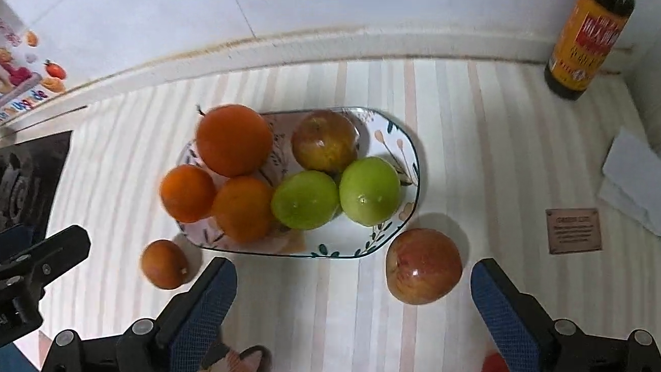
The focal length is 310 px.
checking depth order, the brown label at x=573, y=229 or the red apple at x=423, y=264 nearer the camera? Looks like the red apple.
